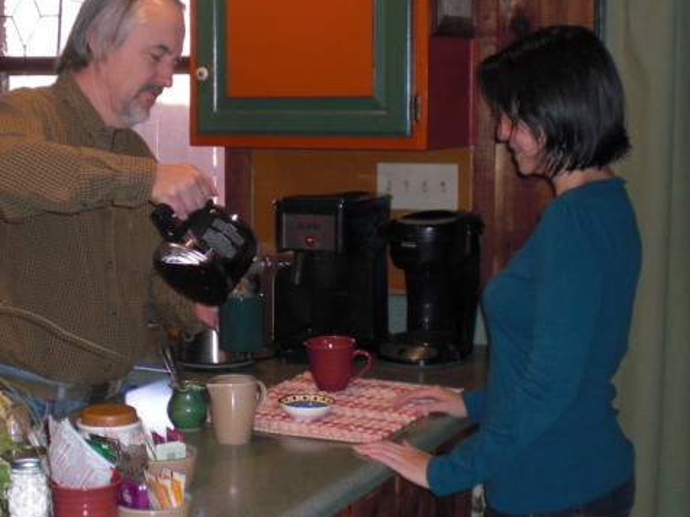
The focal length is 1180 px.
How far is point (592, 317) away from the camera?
1.80m

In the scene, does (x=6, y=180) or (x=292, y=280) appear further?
(x=292, y=280)

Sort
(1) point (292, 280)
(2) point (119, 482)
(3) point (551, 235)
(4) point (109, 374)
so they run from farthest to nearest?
(1) point (292, 280), (4) point (109, 374), (3) point (551, 235), (2) point (119, 482)

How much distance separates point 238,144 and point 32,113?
759 mm

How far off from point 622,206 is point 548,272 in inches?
7.8

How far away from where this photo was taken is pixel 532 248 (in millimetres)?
1922

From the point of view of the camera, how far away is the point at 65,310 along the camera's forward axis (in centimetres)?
227

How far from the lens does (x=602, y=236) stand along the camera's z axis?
6.05 ft

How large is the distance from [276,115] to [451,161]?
0.49m

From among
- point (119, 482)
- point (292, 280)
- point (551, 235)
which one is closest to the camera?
point (119, 482)

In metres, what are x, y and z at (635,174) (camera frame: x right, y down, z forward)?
(0.64, -0.18, 2.65)

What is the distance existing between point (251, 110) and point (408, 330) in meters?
0.65

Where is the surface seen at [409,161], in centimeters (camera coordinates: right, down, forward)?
(16, -25, 305)

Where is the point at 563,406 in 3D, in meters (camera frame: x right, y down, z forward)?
(0.33, 0.22, 1.82)

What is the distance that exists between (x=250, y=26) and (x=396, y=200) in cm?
61

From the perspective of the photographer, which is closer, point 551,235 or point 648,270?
point 551,235

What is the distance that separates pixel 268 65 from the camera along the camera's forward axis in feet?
9.12

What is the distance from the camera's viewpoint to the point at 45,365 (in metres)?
2.27

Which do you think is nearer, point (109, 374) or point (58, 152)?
point (58, 152)

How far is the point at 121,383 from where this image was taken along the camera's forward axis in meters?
2.41

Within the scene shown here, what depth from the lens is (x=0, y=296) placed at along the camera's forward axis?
2252 mm

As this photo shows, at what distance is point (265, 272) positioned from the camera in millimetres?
2895

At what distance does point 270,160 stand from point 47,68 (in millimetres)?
869
